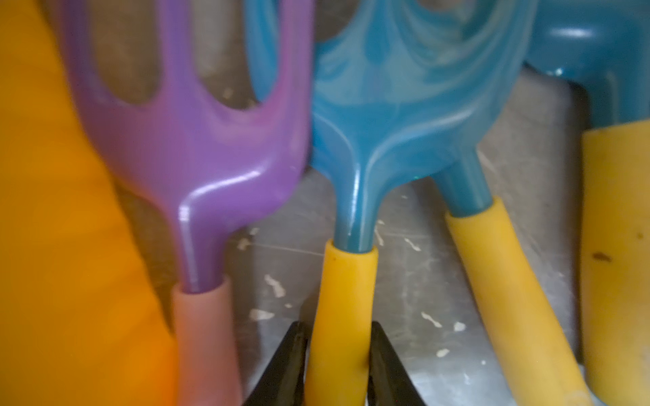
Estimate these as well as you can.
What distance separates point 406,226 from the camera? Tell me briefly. Close to 9.3 centimetres.
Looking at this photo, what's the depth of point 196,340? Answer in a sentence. Point 196,340 sits about 7.2 centimetres away.
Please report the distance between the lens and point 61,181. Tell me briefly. Depth: 6.3 centimetres.
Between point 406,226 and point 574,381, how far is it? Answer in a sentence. I'd say 8.0 centimetres.
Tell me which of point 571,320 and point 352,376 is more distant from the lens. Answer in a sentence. I think point 571,320.
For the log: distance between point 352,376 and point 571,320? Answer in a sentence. The distance is about 10.5 centimetres.
